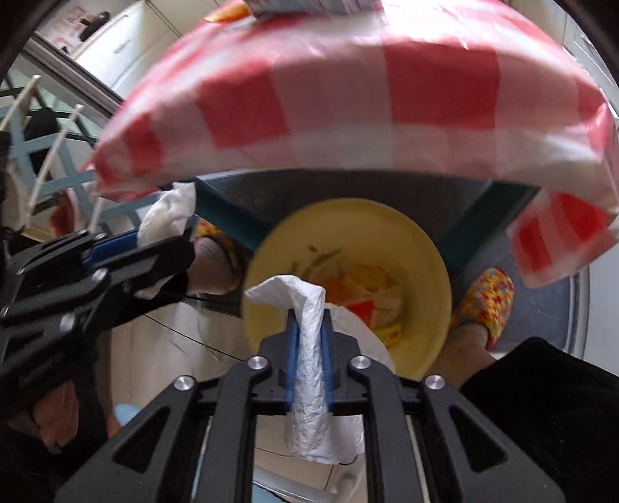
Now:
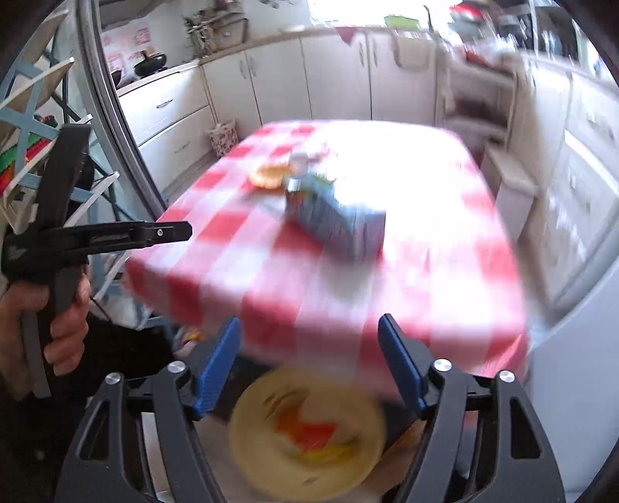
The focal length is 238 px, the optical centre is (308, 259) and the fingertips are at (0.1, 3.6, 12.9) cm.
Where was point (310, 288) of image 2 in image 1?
[290, 40]
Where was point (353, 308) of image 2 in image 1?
[355, 36]
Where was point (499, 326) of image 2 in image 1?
[574, 70]
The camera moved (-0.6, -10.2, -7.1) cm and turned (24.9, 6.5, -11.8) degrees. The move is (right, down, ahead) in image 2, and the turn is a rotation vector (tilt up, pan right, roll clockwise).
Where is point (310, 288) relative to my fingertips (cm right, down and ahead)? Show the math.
Match in image 1: (290, 40)
Lens distortion: too large to triangulate
Depth by eye: about 21.0 cm
Right of the camera = (x - centre x) * depth / focal length = (310 - 308) * 21.0 / 238 = 0.2 cm
Down from the camera = (y - centre y) * depth / focal length = (288 - 259) * 21.0 / 238 = 2.6 cm
Offset = (right, down, depth) - fingertips = (0.2, 2.6, 21.0) - (0.1, 3.6, 12.9) = (0.1, -1.0, 8.1) cm
Between the fingers? no
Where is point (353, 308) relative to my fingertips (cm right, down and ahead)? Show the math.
Match in image 1: (355, 36)
Lens distortion: too large to triangulate
Depth by eye: about 19.0 cm
Right of the camera = (x - centre x) * depth / focal length = (353 - 308) * 19.0 / 238 = 3.6 cm
Down from the camera = (y - centre y) * depth / focal length = (308 - 259) * 19.0 / 238 = 3.9 cm
Offset = (right, down, depth) - fingertips = (3.6, 3.9, 19.0) - (0.1, 3.6, 12.9) = (3.5, 0.3, 6.1) cm
Between the fingers? no
